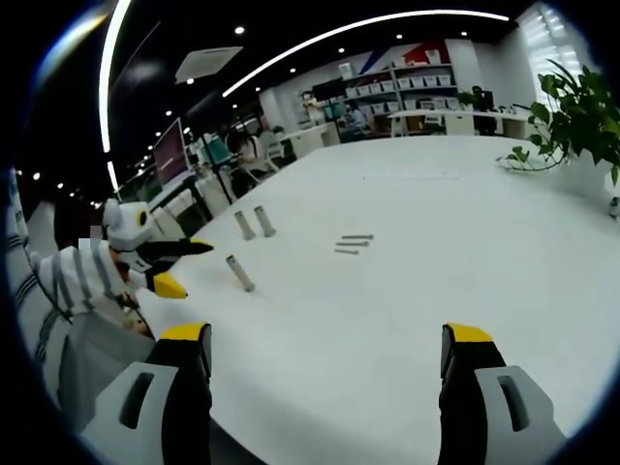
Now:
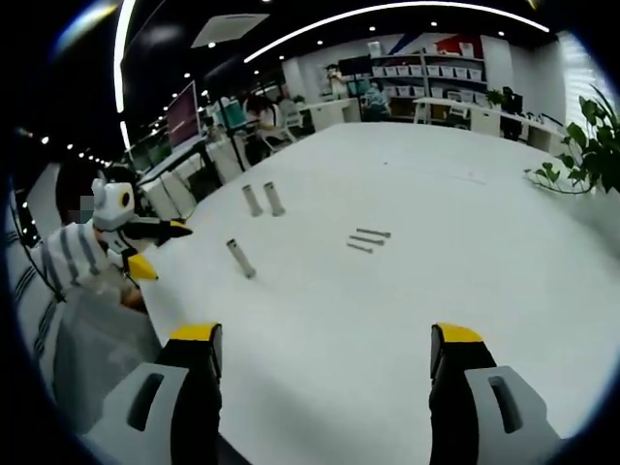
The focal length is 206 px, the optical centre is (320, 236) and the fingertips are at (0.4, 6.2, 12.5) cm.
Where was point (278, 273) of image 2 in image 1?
[275, 286]
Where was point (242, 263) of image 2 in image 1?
[241, 278]
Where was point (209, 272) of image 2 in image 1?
[211, 291]
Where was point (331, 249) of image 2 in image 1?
[320, 258]
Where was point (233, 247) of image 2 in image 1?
[232, 263]
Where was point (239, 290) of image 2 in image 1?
[240, 303]
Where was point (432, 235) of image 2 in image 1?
[412, 232]
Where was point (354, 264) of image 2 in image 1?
[342, 268]
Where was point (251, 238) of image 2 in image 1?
[247, 258]
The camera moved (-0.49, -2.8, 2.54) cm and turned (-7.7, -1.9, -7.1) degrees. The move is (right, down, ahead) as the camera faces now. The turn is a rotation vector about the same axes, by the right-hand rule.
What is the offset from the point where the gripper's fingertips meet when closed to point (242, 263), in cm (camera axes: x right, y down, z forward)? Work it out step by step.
Same point in image 1: (241, 278)
Lens distortion: small
Without the rotation = (241, 278) rotated by (7.7, 1.9, 7.1) degrees = (247, 240)
Shift in y = 240 - 263 = -23 px
Pixels from centre = 240 - 236 = 4 px
Depth = (focal length · move down - pixels from centre · move ahead) / shift = (206 · (-2.8) - 4 · 2.54) / (-23) = (-576.8 - 10.16) / (-23) = -586.96 / (-23) = 25.5 cm
Right of the camera ≈ -10.2 cm
Down from the camera ≈ 3.4 cm
Offset = (right, down, depth) - fingertips = (-10.2, 3.4, 25.5) - (0.4, 6.2, 12.5) = (-10.6, -2.8, 13.0) cm
If I closed now, would that point be between the fingertips? no
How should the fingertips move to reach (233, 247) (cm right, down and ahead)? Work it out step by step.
Same point in image 1: (232, 263)
Lens distortion: small
Without the rotation = (232, 263) rotated by (7.7, 1.9, 7.1) degrees = (239, 225)
Shift in y = 225 - 247 = -22 px
Pixels from centre = 225 - 236 = -11 px
Depth = (focal length · move down - pixels from centre · move ahead) / shift = (206 · (-2.8) - (-11) · 2.54) / (-22) = (-576.8 - (-27.94)) / (-22) = -548.86 / (-22) = 24.9 cm
Right of the camera ≈ -11.2 cm
Down from the camera ≈ 1.4 cm
Offset = (right, down, depth) - fingertips = (-11.2, 1.4, 24.9) - (0.4, 6.2, 12.5) = (-11.6, -4.8, 12.4) cm
If I closed now, would that point be between the fingertips? no
